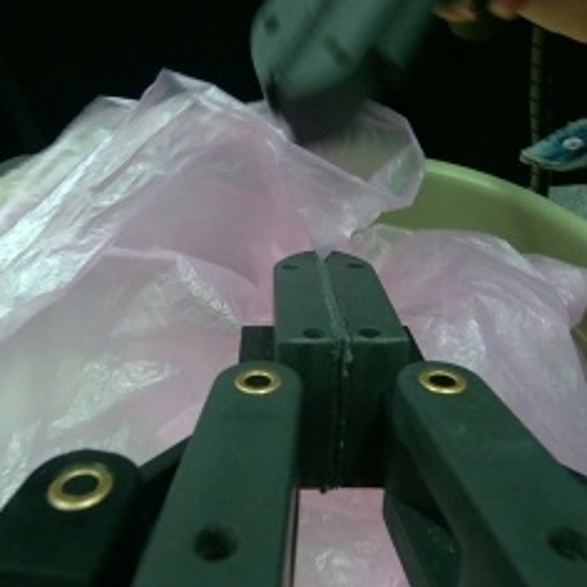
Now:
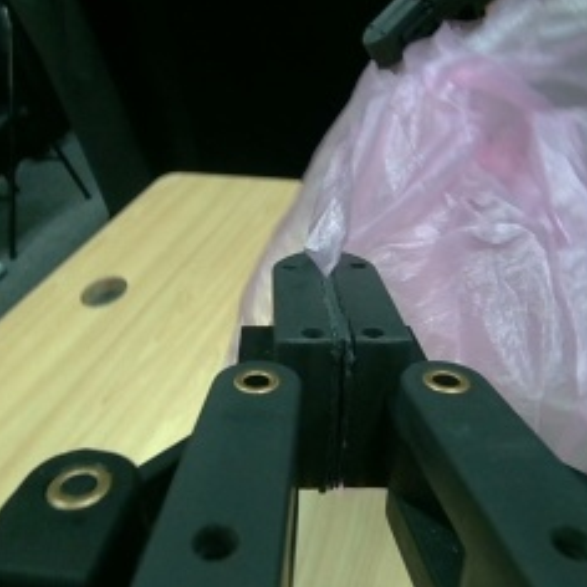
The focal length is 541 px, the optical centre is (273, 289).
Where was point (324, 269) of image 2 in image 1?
moved
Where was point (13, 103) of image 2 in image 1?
out of view
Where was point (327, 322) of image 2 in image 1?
on the gripper
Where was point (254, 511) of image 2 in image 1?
on the gripper
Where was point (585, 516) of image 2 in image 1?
on the gripper
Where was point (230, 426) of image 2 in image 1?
on the gripper
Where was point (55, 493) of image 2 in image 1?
on the gripper
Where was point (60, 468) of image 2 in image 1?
on the gripper
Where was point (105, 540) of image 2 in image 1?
on the gripper
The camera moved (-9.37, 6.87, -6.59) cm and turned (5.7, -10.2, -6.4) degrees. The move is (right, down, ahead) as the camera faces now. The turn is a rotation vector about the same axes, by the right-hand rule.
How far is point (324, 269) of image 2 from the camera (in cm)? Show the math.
Same point in image 1: it moved, so can't triangulate
Depth ≈ 12.1 cm
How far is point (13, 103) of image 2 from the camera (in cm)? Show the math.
Same point in image 1: out of view, so can't triangulate
Depth ≈ 182.5 cm
